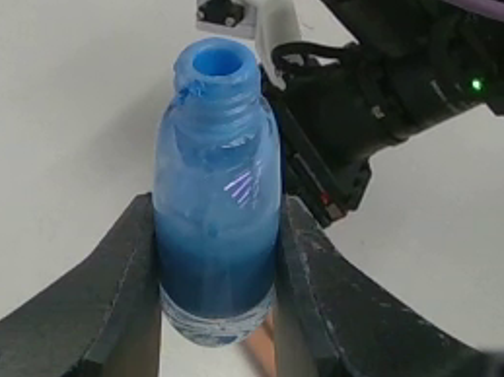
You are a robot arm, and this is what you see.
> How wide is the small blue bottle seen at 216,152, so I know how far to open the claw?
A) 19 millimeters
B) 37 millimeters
A) 19 millimeters
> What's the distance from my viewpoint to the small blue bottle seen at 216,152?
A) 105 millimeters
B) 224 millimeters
A) 105 millimeters
